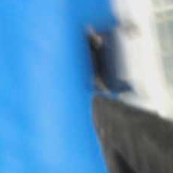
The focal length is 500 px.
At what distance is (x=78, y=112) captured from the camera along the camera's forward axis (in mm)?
338

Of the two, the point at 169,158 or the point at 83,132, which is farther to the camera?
the point at 83,132

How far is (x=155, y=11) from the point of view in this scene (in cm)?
35.2

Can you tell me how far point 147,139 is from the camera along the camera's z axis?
110 mm

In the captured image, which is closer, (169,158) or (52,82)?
(169,158)

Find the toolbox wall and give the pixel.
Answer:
(126, 31)

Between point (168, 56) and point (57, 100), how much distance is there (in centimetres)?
8.5

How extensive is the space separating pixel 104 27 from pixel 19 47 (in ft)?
0.193

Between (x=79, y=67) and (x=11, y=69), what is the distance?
47 mm

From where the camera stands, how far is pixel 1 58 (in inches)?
13.10

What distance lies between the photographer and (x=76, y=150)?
340 mm

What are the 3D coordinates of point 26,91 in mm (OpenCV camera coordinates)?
(-40, 4, 335)

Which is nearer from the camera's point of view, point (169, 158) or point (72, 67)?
point (169, 158)

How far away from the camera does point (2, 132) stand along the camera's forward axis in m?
0.336

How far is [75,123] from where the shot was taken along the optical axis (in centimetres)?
33.8

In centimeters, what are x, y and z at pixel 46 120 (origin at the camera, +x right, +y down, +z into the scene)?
(-2.7, 2.3, 33.8)

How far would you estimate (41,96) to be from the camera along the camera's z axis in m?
0.336

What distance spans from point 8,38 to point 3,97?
0.041 meters
